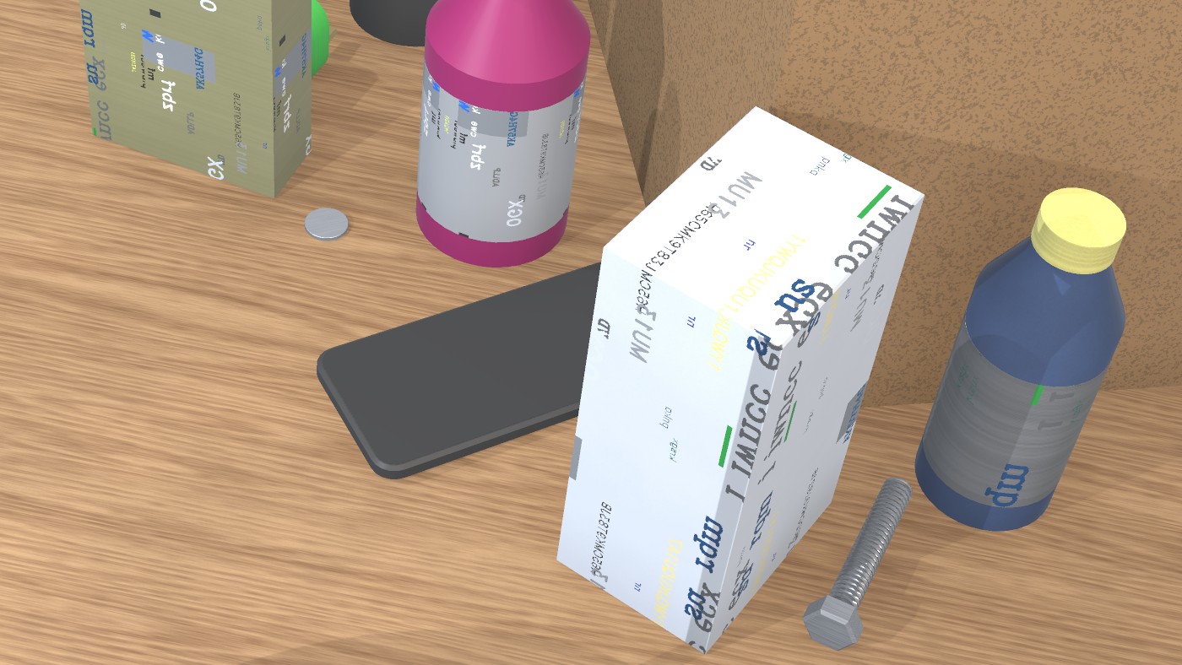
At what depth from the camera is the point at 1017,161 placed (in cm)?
72.8

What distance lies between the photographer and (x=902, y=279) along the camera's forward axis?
2.510 ft

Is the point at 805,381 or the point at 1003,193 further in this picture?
the point at 1003,193

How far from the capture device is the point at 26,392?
77.9 cm

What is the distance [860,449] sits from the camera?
2.635ft

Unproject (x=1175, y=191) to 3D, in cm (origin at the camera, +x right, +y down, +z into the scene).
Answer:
(22.0, -5.3, 75.5)

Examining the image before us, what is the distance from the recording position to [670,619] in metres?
0.727

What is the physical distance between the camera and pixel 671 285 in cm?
62.2

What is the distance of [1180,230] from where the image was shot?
0.773 meters

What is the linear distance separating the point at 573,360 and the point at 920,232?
0.151 metres

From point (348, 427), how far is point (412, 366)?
37 millimetres

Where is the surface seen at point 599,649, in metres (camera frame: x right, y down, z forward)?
(0.003, 0.114, 0.725)

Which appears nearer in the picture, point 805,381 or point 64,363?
point 805,381

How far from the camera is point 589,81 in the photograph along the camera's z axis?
943 mm

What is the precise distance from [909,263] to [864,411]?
8.3 cm

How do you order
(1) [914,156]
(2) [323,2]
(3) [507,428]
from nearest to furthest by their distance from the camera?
(1) [914,156]
(3) [507,428]
(2) [323,2]

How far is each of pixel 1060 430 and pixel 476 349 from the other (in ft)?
0.757
